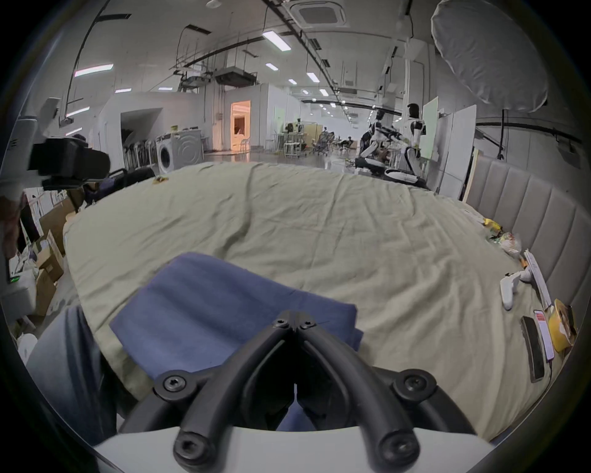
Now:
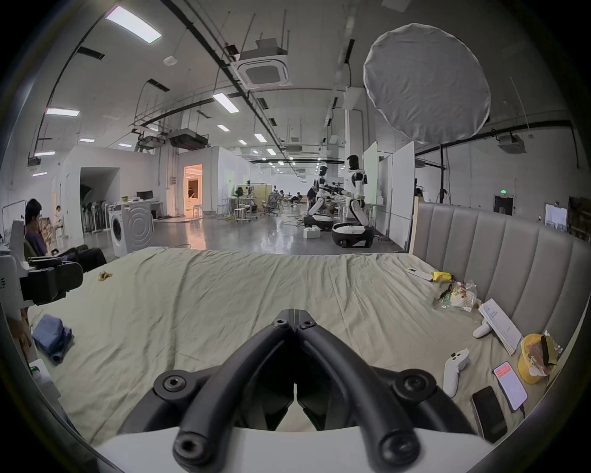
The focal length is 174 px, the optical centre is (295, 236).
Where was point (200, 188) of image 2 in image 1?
[247, 125]
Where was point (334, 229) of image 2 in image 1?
[387, 173]
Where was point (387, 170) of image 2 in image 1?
[446, 128]
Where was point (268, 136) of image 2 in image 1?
[322, 76]
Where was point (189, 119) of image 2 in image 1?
[236, 58]
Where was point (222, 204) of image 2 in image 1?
[270, 140]
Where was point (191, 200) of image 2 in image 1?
[237, 136]
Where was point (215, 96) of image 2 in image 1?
[265, 34]
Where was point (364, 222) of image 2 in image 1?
[417, 173]
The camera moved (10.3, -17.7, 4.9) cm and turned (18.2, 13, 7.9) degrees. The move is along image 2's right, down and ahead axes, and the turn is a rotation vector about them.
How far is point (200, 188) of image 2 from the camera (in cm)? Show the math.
In image 1: (247, 125)
Lens distortion: too large to triangulate
Depth by eye ≈ 646.8 cm
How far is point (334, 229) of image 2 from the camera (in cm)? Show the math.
In image 1: (387, 173)
Lens distortion: too large to triangulate
Depth by eye ≈ 298.5 cm
